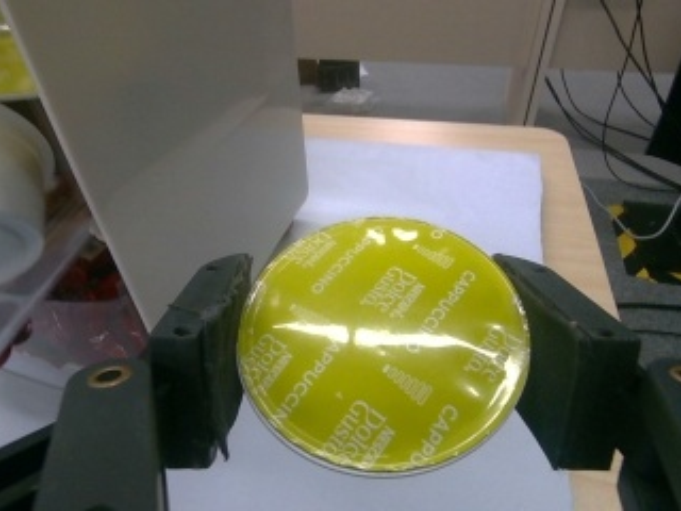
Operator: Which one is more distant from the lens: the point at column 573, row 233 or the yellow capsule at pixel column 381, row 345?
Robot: the point at column 573, row 233
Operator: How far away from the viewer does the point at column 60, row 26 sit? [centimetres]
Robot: approximately 10.4 cm
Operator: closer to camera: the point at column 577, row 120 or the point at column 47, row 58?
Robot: the point at column 47, row 58
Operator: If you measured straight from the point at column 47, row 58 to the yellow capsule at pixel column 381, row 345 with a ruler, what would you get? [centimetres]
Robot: approximately 9.8 cm
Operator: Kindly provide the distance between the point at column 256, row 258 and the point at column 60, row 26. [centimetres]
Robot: approximately 14.4 cm
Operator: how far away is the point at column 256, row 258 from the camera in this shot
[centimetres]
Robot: approximately 23.6 cm
